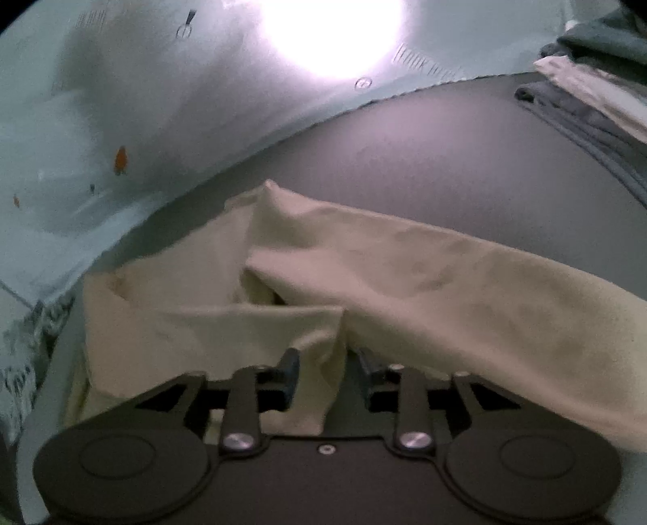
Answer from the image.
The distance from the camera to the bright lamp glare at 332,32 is 333 mm.
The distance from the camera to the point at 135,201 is 534 mm.
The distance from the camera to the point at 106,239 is 594 mm.
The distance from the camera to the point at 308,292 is 215 mm.
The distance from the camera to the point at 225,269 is 308 mm.
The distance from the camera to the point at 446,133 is 308 mm.
